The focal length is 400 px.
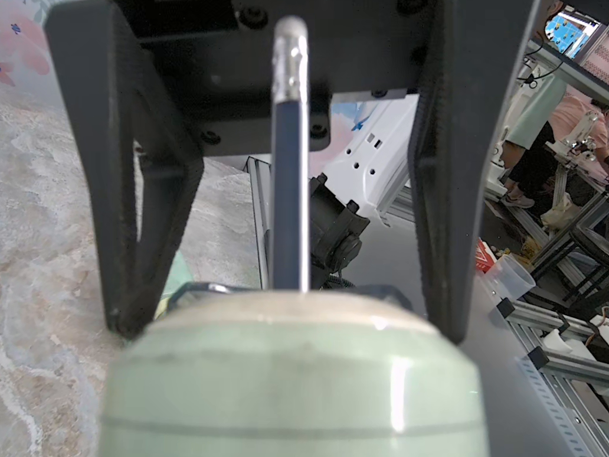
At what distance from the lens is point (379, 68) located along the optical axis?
0.404 feet

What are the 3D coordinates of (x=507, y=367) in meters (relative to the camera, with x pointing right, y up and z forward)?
(0.331, -0.216, 0.655)

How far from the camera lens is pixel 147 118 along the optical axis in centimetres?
11.9

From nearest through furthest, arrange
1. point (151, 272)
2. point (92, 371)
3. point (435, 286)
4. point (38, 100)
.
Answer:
point (435, 286) < point (151, 272) < point (92, 371) < point (38, 100)

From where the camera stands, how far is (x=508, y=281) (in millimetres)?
853

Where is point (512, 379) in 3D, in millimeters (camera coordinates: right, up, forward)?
(331, -228, 638)

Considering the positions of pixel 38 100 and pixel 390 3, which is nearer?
pixel 390 3

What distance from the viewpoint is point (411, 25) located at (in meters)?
0.11

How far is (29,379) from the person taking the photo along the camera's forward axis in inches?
11.90

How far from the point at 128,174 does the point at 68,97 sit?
2.4 cm

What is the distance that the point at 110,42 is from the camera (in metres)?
0.10

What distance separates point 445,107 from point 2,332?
0.38 m

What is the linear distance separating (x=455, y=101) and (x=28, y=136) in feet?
1.89

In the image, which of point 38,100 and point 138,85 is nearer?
point 138,85

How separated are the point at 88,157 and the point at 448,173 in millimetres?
86

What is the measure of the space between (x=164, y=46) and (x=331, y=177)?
32.4cm

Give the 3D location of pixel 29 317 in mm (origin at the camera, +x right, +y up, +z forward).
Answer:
(-243, -74, 337)

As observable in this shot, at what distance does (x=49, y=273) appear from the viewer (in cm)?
37.9

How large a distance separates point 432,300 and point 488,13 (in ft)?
0.20

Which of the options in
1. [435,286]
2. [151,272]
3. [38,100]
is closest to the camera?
[435,286]

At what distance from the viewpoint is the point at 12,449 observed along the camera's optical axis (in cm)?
26.5

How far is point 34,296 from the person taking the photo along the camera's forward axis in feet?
1.16
